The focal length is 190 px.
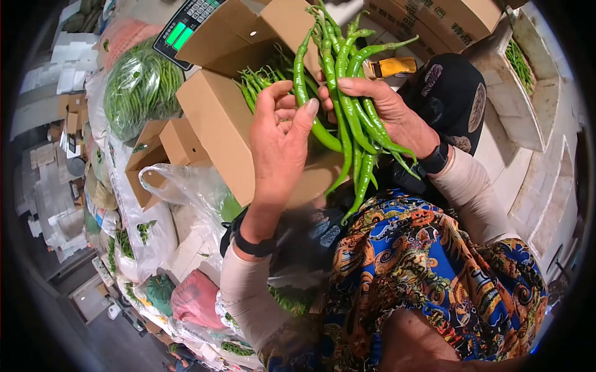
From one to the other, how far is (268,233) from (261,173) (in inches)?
3.28

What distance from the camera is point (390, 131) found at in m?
0.233

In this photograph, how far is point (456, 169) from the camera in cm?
21.4

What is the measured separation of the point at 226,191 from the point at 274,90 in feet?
1.031

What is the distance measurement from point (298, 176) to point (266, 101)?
8.9 cm

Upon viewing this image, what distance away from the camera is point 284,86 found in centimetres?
21.2

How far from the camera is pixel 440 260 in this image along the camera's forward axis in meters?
0.171

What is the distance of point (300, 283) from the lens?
0.747 m

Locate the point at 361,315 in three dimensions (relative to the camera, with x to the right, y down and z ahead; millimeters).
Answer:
(76, 171, 178)

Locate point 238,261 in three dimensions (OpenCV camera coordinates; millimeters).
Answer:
(-84, 119, 234)

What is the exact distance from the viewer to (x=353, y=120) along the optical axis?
199 millimetres

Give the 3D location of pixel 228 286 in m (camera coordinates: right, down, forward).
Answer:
(-0.109, 0.171, 0.245)

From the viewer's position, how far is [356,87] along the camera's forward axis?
0.606ft

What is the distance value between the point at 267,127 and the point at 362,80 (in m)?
0.117

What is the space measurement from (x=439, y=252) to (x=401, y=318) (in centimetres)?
10.1

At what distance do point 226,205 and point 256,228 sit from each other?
0.818 feet

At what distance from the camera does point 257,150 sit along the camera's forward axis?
194 millimetres

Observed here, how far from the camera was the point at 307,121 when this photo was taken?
19.9 cm
